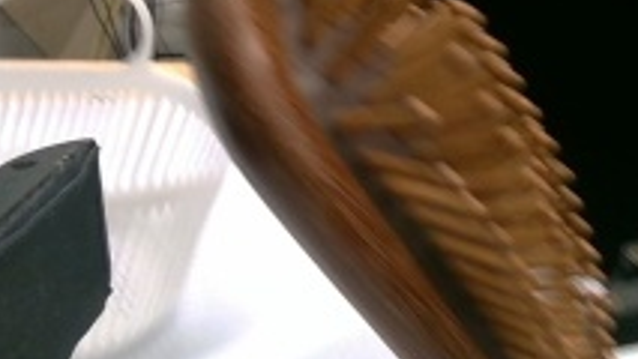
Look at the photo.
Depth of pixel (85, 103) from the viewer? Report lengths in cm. 31.2 centimeters
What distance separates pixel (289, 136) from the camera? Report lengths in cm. 9.6 centimeters
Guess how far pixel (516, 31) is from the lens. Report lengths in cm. 131.4 centimeters
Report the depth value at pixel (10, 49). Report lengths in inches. 69.3 inches
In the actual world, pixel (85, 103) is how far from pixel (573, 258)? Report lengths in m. 0.256 meters
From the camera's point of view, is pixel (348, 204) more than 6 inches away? No
